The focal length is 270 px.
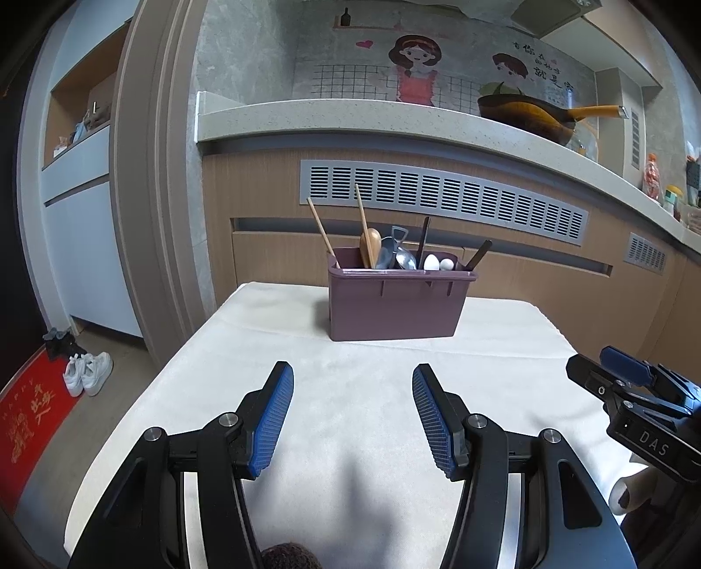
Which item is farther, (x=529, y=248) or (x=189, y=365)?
(x=529, y=248)

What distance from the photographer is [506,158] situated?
37.5cm

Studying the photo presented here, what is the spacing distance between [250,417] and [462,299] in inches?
12.75

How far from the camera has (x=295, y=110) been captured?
1.157 feet

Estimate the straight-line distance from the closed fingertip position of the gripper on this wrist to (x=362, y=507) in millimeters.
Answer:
132

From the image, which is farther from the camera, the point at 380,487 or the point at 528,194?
the point at 528,194

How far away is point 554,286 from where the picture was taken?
1.543ft

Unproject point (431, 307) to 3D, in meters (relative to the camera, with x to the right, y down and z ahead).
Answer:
(0.104, 0.016, 0.343)

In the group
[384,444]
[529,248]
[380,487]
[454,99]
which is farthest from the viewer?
[454,99]

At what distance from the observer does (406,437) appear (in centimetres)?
22.4

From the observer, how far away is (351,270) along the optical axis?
0.303 metres

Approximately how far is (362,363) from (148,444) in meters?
0.277

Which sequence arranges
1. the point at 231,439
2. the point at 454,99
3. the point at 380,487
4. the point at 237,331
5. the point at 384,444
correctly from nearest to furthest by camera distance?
the point at 231,439, the point at 380,487, the point at 384,444, the point at 237,331, the point at 454,99

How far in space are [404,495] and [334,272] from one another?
235mm

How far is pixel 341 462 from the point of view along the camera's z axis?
0.650ft

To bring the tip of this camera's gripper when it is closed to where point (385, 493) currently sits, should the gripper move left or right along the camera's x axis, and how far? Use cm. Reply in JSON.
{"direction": "right", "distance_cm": 2.8}

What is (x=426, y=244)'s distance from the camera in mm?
474

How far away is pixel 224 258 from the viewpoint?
0.507 metres

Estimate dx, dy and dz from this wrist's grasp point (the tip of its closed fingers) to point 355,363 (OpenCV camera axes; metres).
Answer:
(0.006, 0.047, 0.188)

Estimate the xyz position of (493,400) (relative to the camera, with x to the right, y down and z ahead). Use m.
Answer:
(0.162, 0.120, 0.261)

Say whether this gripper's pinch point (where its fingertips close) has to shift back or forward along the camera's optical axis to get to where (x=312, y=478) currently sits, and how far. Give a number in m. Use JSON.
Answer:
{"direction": "forward", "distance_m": 0.051}

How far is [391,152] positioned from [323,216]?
6.33 inches

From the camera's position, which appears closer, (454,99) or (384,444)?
(384,444)

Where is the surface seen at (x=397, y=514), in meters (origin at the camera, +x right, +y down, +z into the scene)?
(0.035, 0.168, 0.154)

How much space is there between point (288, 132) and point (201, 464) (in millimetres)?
468

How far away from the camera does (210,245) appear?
494mm

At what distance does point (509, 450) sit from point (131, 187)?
55.0 centimetres
